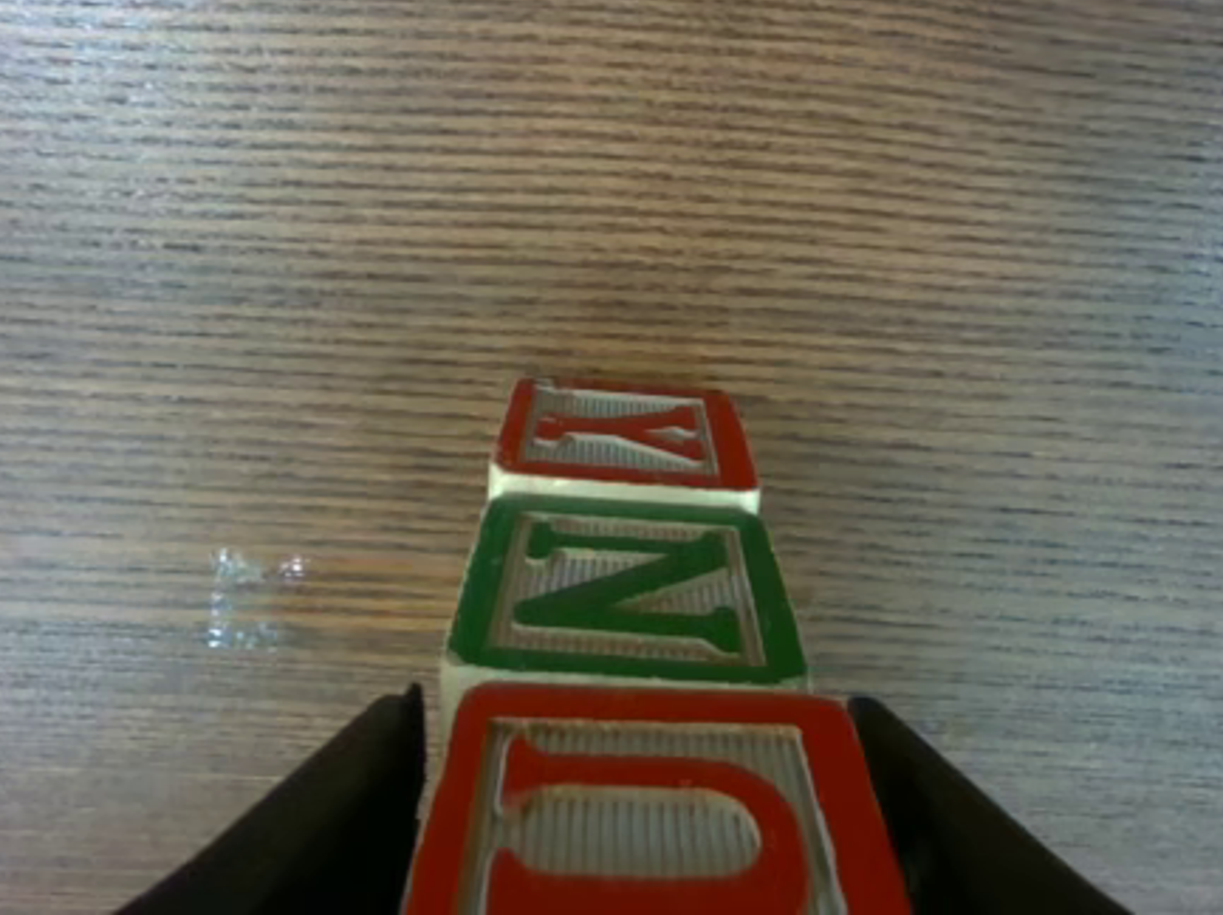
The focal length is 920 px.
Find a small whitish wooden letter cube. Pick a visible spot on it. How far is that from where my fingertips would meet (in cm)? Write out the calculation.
Where the fingertips would meet: pixel (627, 740), depth ≈ 9.5 cm
Small whitish wooden letter cube: pixel (622, 591), depth ≈ 8.3 cm
Forward = object depth - fingertip depth = 8.3 - 9.5 = -1.2 cm
Right of the fingertips ≈ 0.0 cm
Down from the fingertips ≈ -1.8 cm
Total distance = √(forward² + right² + down²) = √((-1.2)² + 0.0² + (-1.8)²) = 2.2 cm
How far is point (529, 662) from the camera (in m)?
0.073
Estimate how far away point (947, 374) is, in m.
0.128
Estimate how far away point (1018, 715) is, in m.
0.152
